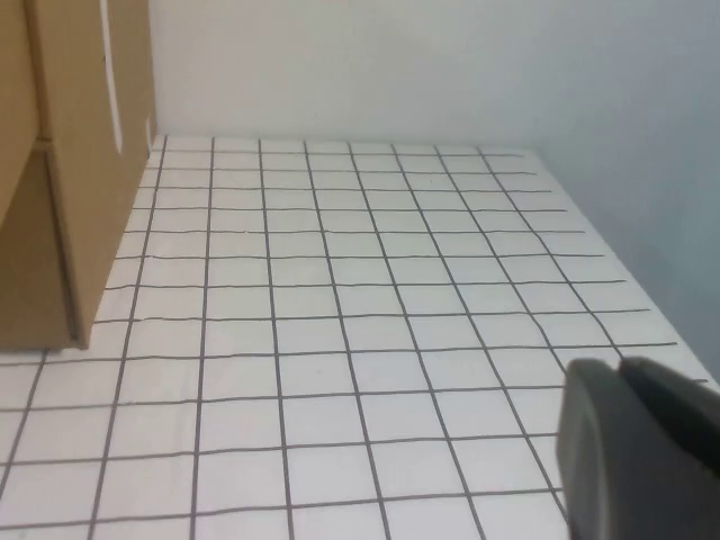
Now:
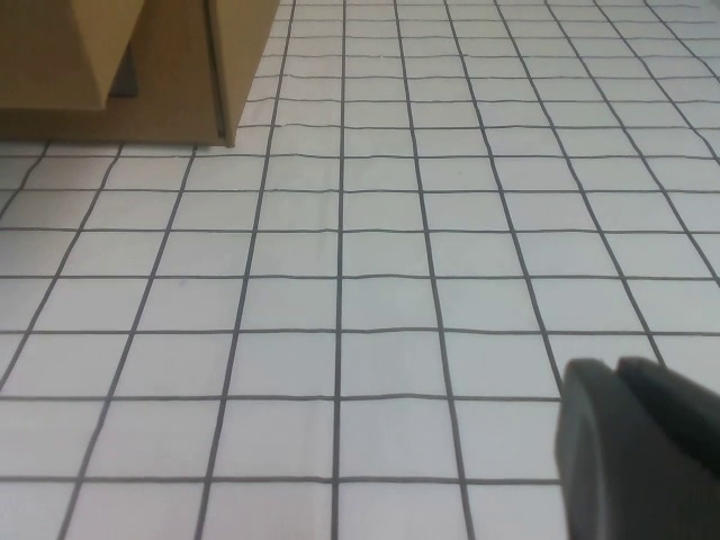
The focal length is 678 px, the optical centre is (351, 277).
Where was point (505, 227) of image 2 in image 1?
[361, 439]
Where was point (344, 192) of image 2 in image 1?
[203, 402]
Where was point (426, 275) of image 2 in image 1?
[282, 504]
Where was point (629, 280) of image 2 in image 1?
[475, 498]
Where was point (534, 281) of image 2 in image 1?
[387, 505]
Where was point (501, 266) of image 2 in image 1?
[356, 487]
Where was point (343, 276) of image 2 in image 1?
[196, 512]
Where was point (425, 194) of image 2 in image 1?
[284, 400]
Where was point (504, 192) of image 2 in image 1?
[360, 396]
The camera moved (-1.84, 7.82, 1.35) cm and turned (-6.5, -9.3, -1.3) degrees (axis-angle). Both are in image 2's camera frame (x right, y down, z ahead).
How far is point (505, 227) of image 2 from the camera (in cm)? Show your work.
Same point in image 1: (361, 439)
Lens distortion: small
With the camera's turn undone = (361, 439) rotated by (6.5, 9.3, 1.3) degrees = (468, 363)
Parallax in y = 363 - 227 = 136 px
Pixels from centre = 363 - 277 = 86 px
Depth = (focal length * move down - pixels from centre * move ahead) / parallax = (678 * 7.82 - 86 * 1.35) / 136 = (5301.96 - 116.1) / 136 = 5185.86 / 136 = 38.1 cm
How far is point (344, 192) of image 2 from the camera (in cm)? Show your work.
Same point in image 1: (203, 402)
Lens distortion: small
With the camera's turn undone = (203, 402) rotated by (6.5, 9.3, 1.3) degrees = (315, 320)
Parallax in y = 320 - 192 = 128 px
Pixels from centre = 320 - 277 = 43 px
Depth = (focal length * move down - pixels from centre * move ahead) / parallax = (678 * 7.82 - 43 * 1.35) / 128 = (5301.96 - 58.05) / 128 = 5243.91 / 128 = 41.0 cm
